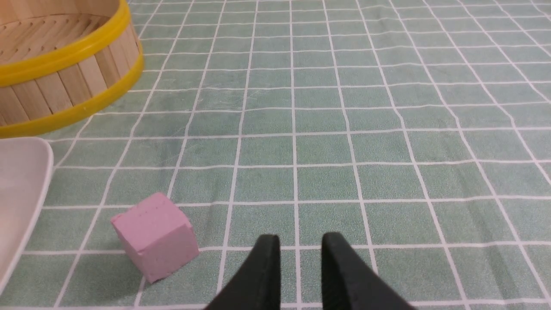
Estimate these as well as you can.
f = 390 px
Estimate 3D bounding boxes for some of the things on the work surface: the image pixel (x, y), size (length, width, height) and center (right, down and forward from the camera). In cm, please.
1. pink cube: [159, 239], [3.6, 3.5, 3.5], [-7.3, 5.3, 24.4] cm

